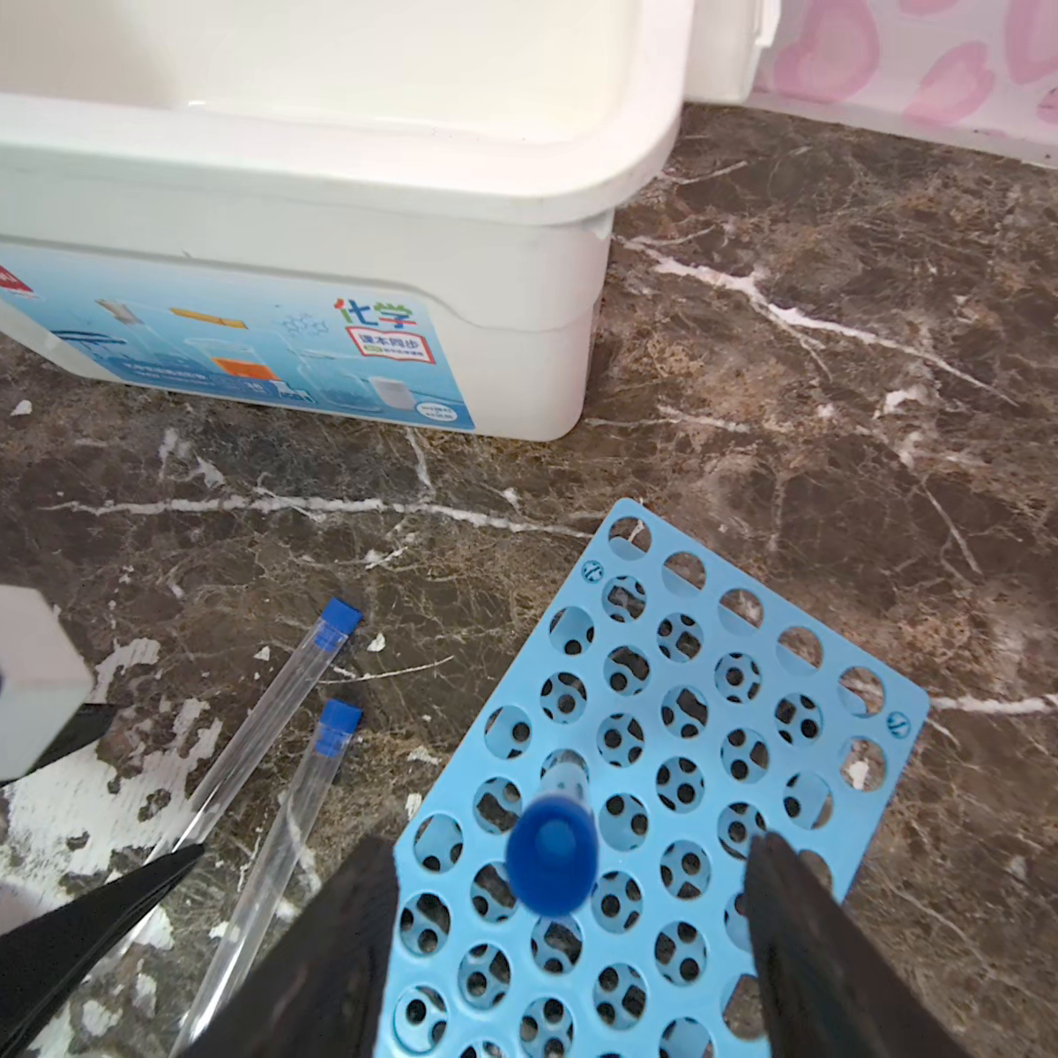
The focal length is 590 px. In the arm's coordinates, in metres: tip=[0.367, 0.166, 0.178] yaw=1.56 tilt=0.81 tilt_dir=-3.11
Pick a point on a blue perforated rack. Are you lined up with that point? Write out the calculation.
Blue perforated rack: at (733, 721)
Spot straight below the gripper: (560, 869)
Gap right in the picture ≈ 0.056 m
Gap up in the picture ≈ 0.026 m
Picture right, in the arm's axes = (cos(yaw), sin(yaw)) = (cos(1.56), sin(1.56)) = (0.011, 1.000)
Picture up, in the arm's axes = (-sin(yaw), cos(yaw)) = (-1.000, 0.011)
Move = gap right × picture right + gap up × picture up = 0.056 × (0.011, 1.000) + 0.026 × (-1.000, 0.011) = (-0.025, 0.056) m
New position = tip + move = (0.367, 0.166) + (-0.025, 0.056) = (0.342, 0.222) m
Distance to move = √((-0.025)² + 0.056²) = 0.061 m
Lined up (within 0.02 m)? 0.061 ≥ 0.02, so no
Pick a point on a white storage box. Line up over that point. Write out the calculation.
White storage box: at (128, 229)
Spot straight below the gripper: (560, 869)
Gap right in the picture ≈ -0.129 m
Gap up in the picture ≈ 0.154 m
Picture right, in the arm's axes = (cos(yaw), sin(yaw)) = (cos(1.56), sin(1.56)) = (0.011, 1.000)
Picture up, in the arm's axes = (-sin(yaw), cos(yaw)) = (-1.000, 0.011)
Move = gap right × picture right + gap up × picture up = -0.129 × (0.011, 1.000) + 0.154 × (-1.000, 0.011) = (-0.155, -0.127) m
New position = tip + move = (0.367, 0.166) + (-0.155, -0.127) = (0.212, 0.039) m
Distance to move = √((-0.155)² + (-0.127)²) = 0.200 m
Lined up before the move (within 0.02 m)? 0.200 ≥ 0.02, so no
